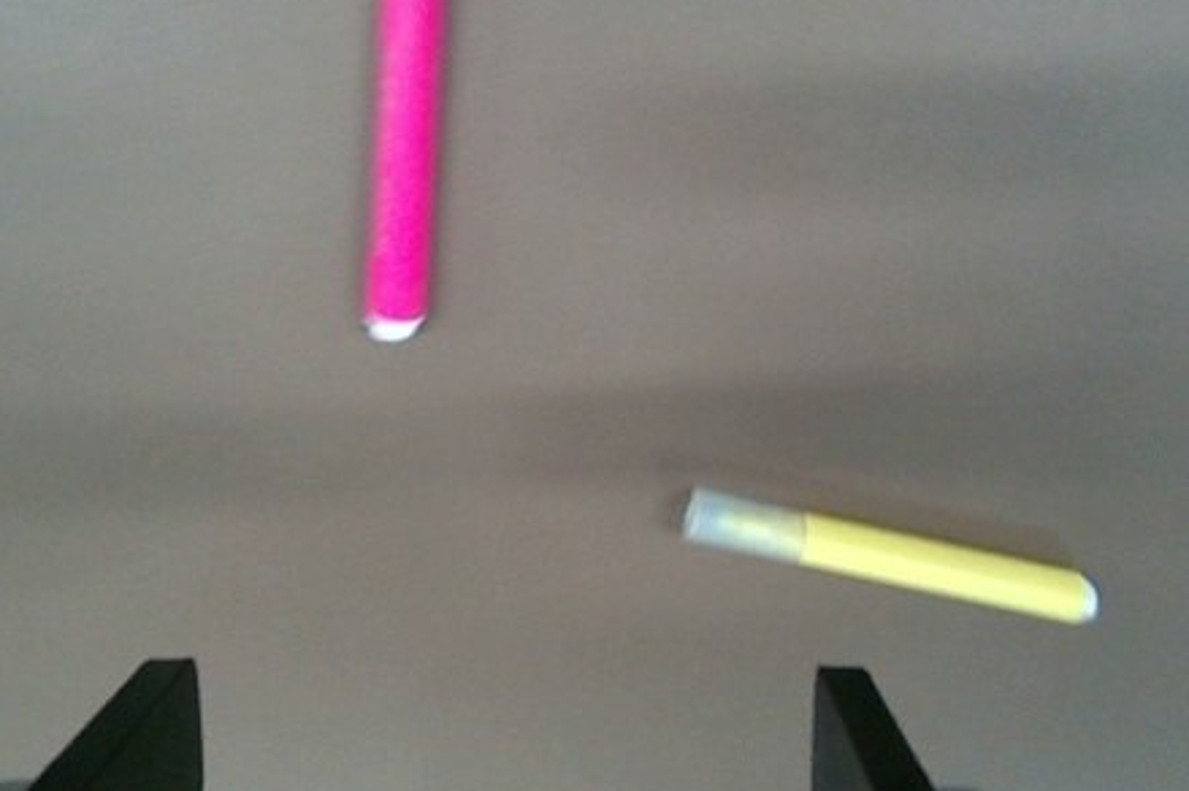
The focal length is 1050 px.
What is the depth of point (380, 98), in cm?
28.4
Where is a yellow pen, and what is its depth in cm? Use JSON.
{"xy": [895, 556], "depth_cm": 32.2}
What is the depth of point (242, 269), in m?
0.297
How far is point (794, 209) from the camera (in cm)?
29.7
